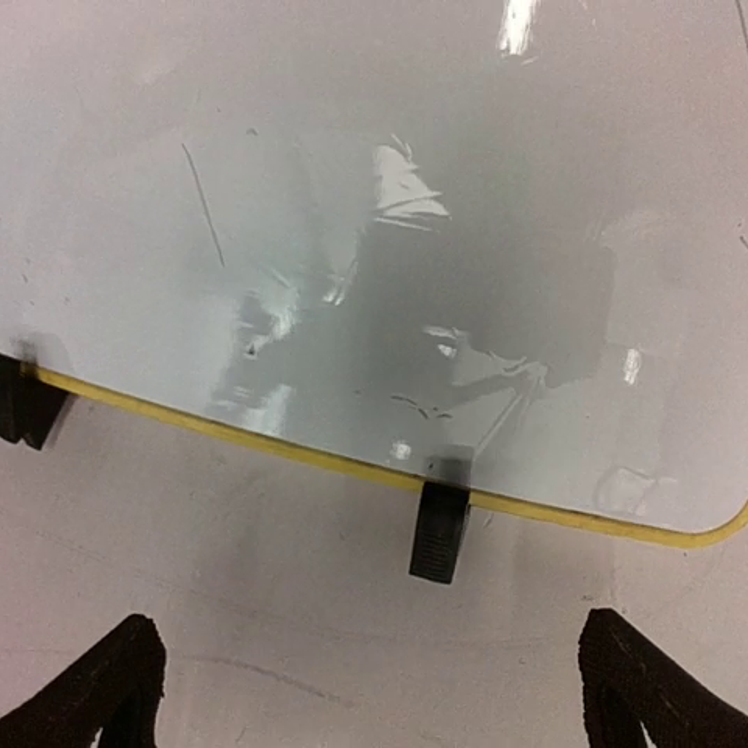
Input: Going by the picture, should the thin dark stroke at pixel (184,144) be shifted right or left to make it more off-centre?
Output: left
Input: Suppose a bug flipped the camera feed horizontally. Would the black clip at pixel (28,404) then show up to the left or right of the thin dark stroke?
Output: right
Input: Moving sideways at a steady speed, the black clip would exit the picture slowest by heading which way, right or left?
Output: right
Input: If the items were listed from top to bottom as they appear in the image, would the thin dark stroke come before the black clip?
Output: yes
